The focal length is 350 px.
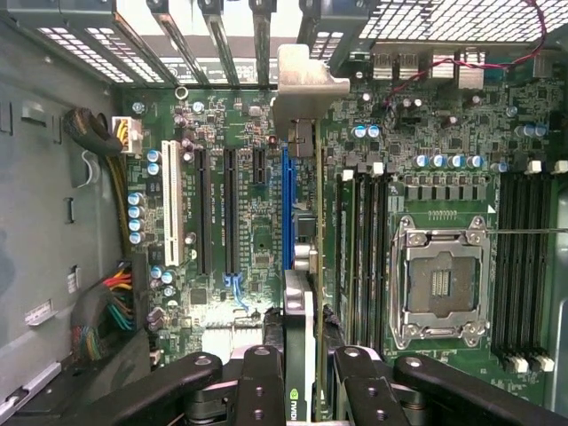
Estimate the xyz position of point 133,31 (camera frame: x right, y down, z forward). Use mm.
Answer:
(-68, -84, 157)

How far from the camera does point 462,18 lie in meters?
0.18

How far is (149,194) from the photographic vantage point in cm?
24.8

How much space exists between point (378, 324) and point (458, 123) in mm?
160

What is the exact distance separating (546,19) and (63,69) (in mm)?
260

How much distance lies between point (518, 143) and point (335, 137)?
0.456ft

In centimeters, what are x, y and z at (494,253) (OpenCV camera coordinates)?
(16.2, 2.8, 26.5)

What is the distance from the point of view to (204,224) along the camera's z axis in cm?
25.2

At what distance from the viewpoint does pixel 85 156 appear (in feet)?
0.67

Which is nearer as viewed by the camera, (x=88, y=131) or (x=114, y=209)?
(x=88, y=131)

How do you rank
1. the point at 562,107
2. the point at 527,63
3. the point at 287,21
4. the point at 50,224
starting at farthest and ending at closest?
the point at 562,107, the point at 527,63, the point at 50,224, the point at 287,21

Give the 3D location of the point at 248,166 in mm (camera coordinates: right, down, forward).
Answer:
(-25, -36, 251)

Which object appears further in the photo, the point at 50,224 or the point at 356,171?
the point at 356,171

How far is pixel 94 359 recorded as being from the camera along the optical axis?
0.613ft

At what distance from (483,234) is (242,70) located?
20.8 centimetres

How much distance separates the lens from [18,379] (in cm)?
15.0

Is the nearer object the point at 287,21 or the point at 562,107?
the point at 287,21

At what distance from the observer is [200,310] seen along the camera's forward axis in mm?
259

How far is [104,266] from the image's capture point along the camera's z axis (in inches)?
8.97

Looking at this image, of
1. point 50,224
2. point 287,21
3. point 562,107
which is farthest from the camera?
point 562,107

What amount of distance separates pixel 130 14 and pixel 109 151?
0.08 metres

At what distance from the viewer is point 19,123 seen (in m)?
0.15

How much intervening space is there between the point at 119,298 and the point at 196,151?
0.363 ft
